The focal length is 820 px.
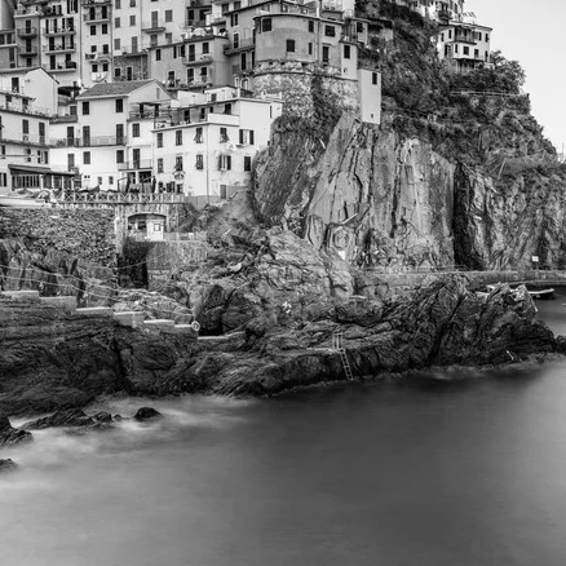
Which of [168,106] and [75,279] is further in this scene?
[168,106]

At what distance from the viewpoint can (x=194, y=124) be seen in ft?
171

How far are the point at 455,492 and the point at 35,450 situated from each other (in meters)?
12.3

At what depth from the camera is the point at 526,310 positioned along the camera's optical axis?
137ft

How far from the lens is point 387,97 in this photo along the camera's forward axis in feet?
217

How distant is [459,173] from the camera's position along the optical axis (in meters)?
70.0

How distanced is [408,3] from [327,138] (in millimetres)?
28347

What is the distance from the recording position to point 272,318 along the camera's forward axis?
122 ft

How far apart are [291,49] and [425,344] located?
26708mm

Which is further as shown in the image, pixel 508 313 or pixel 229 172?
pixel 229 172

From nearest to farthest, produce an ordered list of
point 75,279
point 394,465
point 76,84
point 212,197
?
point 394,465, point 75,279, point 212,197, point 76,84

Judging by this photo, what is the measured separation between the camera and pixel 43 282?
108 feet

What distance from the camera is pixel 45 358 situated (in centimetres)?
2822

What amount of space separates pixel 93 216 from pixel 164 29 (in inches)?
1170

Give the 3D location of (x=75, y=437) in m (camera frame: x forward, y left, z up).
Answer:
(25.25, 6.45, -4.80)

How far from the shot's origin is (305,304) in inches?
1549

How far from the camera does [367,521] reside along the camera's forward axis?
2087 cm

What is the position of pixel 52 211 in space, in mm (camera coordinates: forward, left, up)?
(41932, 11738, 3627)

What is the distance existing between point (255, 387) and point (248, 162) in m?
23.6

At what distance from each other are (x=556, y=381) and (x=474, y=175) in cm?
3578

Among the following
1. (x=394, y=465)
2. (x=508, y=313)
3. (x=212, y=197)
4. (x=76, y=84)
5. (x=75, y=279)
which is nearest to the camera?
(x=394, y=465)

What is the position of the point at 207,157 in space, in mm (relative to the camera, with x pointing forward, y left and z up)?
(51844, 4739, 7854)
